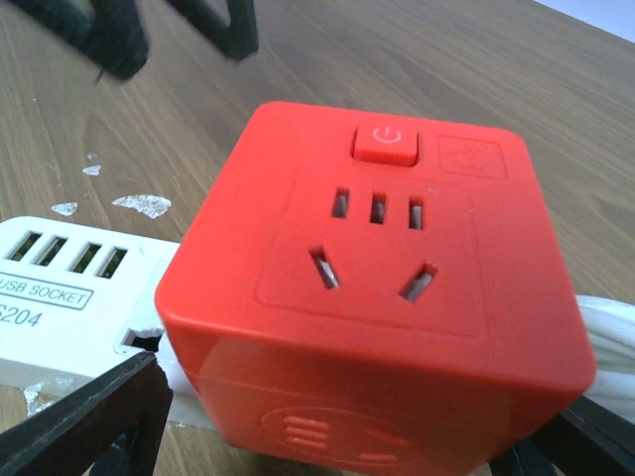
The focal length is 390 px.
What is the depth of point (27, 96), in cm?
23.4
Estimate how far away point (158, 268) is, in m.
0.126
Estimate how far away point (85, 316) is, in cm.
11.4
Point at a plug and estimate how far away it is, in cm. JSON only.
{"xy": [364, 297], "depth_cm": 5.5}
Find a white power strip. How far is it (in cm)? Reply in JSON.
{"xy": [77, 285], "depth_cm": 12.0}
